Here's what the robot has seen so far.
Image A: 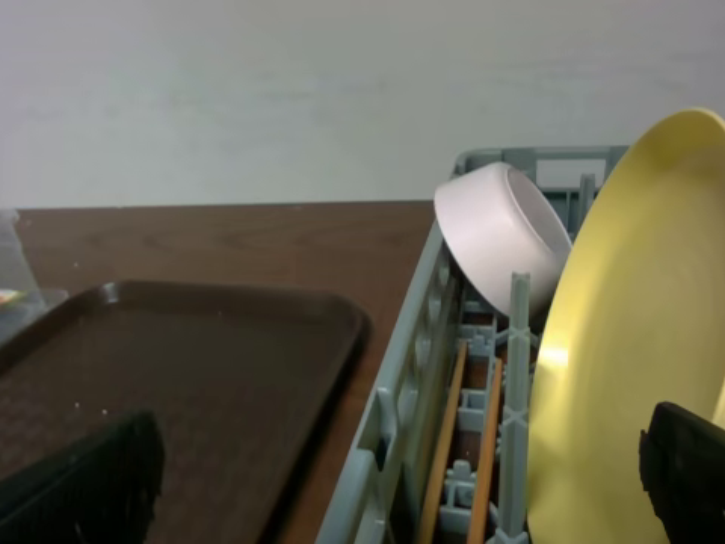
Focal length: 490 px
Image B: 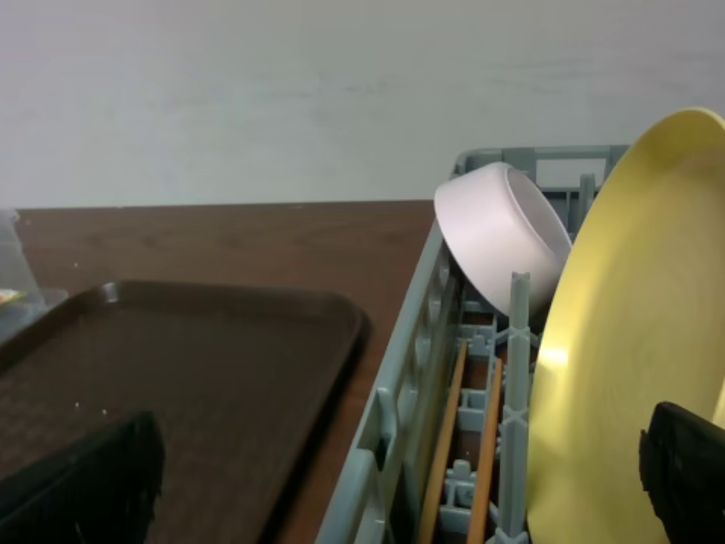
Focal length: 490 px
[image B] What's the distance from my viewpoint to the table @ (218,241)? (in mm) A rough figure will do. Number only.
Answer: 595
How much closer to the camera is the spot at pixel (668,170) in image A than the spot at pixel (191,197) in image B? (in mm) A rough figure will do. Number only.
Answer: 490
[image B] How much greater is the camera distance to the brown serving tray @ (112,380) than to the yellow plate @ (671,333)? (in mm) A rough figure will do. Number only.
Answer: 200
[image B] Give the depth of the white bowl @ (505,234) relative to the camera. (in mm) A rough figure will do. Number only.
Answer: 301
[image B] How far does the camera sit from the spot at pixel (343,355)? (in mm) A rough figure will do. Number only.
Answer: 375
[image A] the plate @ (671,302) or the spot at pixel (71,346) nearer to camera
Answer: plate @ (671,302)
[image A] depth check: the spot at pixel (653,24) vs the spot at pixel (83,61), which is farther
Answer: spot at pixel (83,61)
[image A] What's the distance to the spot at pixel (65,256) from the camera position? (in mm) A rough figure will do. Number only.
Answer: 612
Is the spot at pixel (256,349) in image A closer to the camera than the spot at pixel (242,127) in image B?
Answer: yes
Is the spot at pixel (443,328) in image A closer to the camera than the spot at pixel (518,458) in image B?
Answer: no
